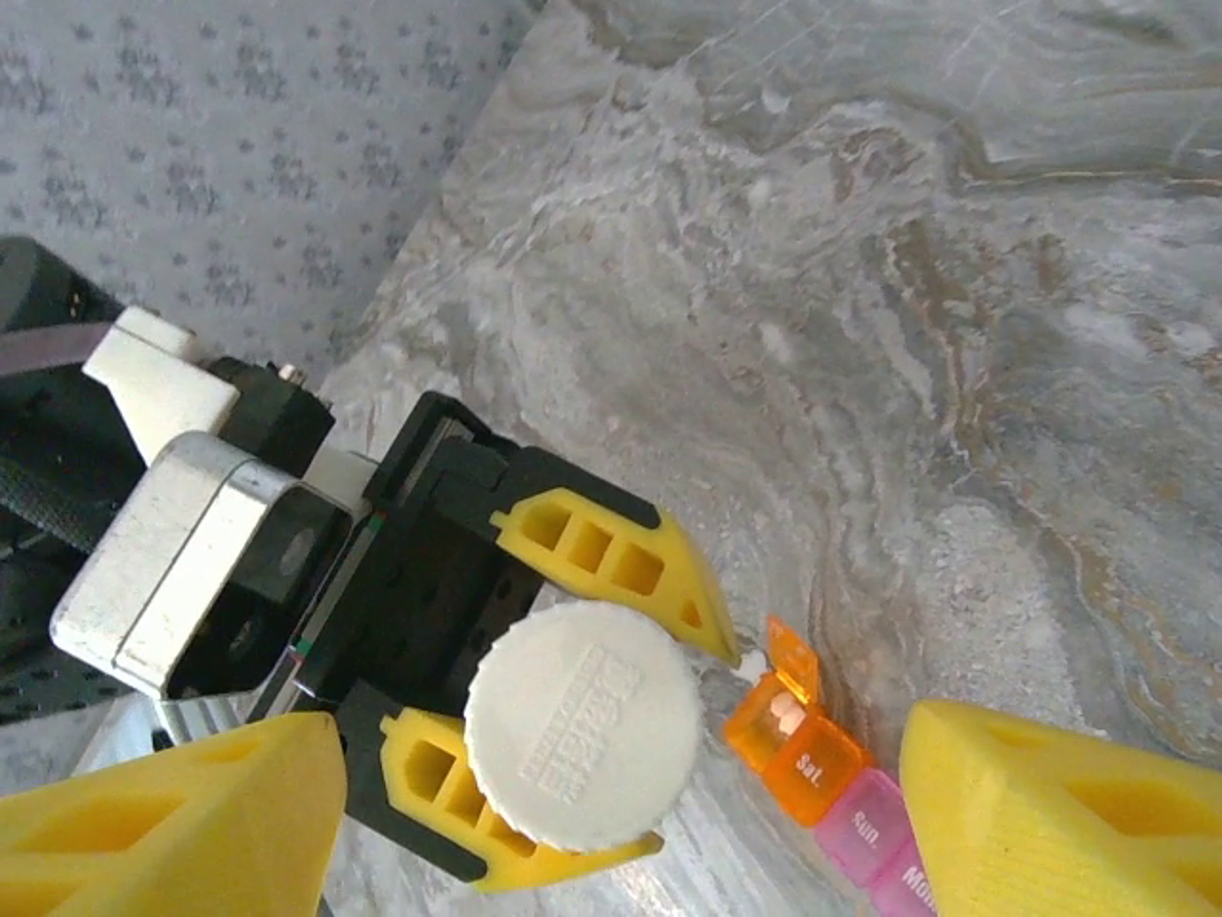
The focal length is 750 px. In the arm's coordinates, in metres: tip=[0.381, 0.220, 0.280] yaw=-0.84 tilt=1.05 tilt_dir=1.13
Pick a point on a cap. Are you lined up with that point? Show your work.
Cap: pixel (583, 726)
Going straight down, the gripper lands at: (1007, 807)
Offset right in the image ≈ -0.024 m
Offset up in the image ≈ 0.006 m
Image right, in the arm's axes = (cos(yaw), sin(yaw)) = (cos(-0.84), sin(-0.84)) = (0.667, -0.745)
Image up, in the arm's axes = (-sin(yaw), cos(yaw)) = (0.745, 0.667)
Move = offset right · image right + offset up · image up = -0.024 · (0.667, -0.745) + 0.006 · (0.745, 0.667) = (-0.012, 0.022) m
New position = tip + move = (0.381, 0.220) + (-0.012, 0.022) = (0.369, 0.242) m
Distance to move = √((-0.012)² + 0.022²) = 0.025 m
Lined up (within 0.02 m)? 0.025 ≥ 0.02, so no
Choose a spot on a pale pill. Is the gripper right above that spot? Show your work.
Pale pill: pixel (785, 723)
Going straight down, the gripper lands at: (1007, 807)
Offset right in the image ≈ -0.082 m
Offset up in the image ≈ 0.039 m
Image right, in the arm's axes = (cos(yaw), sin(yaw)) = (cos(-0.84), sin(-0.84)) = (0.667, -0.745)
Image up, in the arm's axes = (-sin(yaw), cos(yaw)) = (0.745, 0.667)
Move = offset right · image right + offset up · image up = -0.082 · (0.667, -0.745) + 0.039 · (0.745, 0.667) = (-0.026, 0.087) m
New position = tip + move = (0.381, 0.220) + (-0.026, 0.087) = (0.355, 0.307) m
Distance to move = √((-0.026)² + 0.087²) = 0.091 m
Lined up (within 0.02 m)? 0.091 ≥ 0.02, so no
